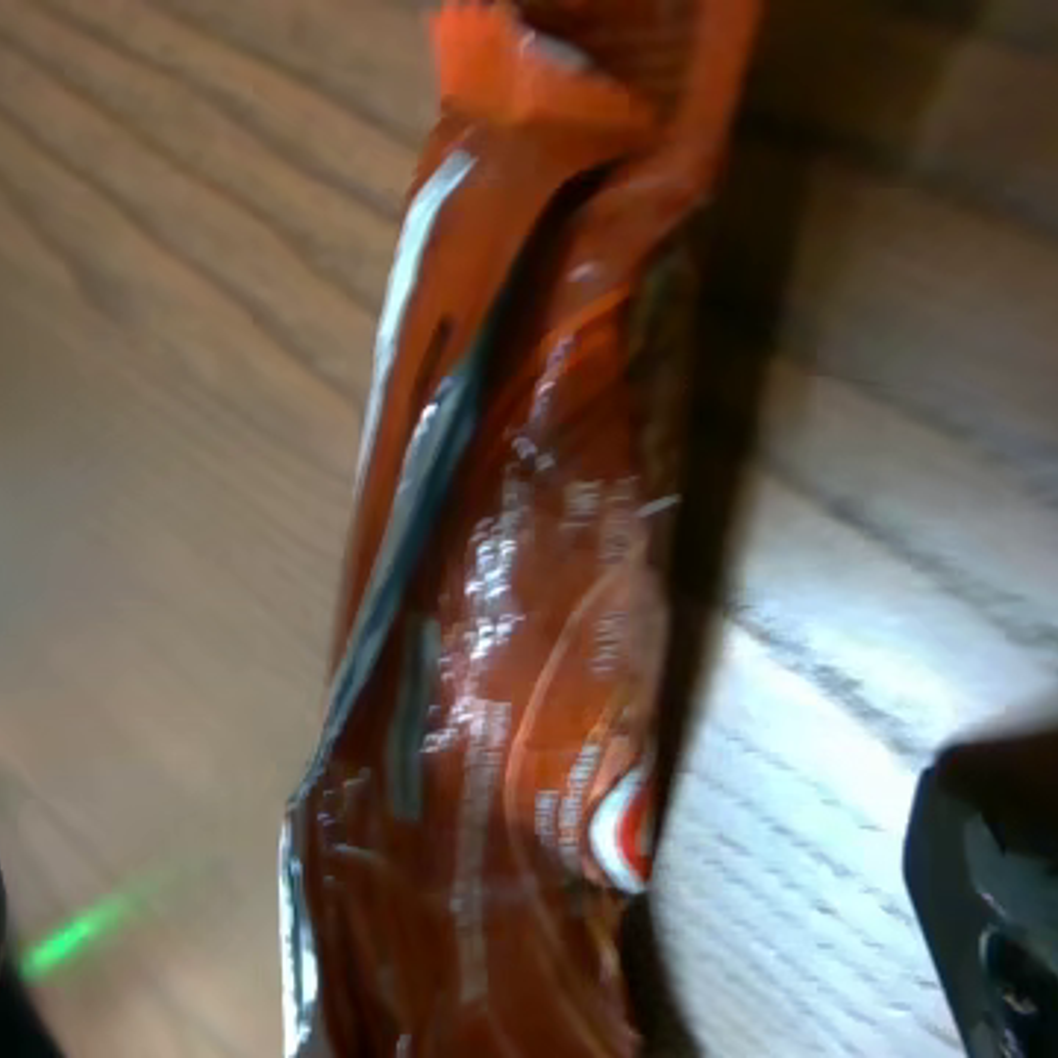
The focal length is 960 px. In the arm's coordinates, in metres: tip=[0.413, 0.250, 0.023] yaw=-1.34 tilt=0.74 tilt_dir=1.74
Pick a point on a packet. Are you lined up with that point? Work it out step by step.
Packet: pixel (471, 821)
Where the gripper would land if lowered straight down: (513, 811)
Offset right in the picture ≈ -0.004 m
Offset up in the picture ≈ -0.002 m
Picture right, in the arm's axes = (cos(yaw), sin(yaw)) = (cos(-1.34), sin(-1.34)) = (0.229, -0.973)
Picture up, in the arm's axes = (-sin(yaw), cos(yaw)) = (0.973, 0.229)
Move = offset right * picture right + offset up * picture up = -0.004 * (0.229, -0.973) + (-0.002) * (0.973, 0.229) = (-0.003, 0.003) m
New position = tip + move = (0.413, 0.250) + (-0.003, 0.003) = (0.410, 0.253) m
Distance to move = sqrt((-0.003)^2 + 0.003^2) = 0.004 m
Lined up (within 0.02 m)? 0.004 < 0.02, so yes
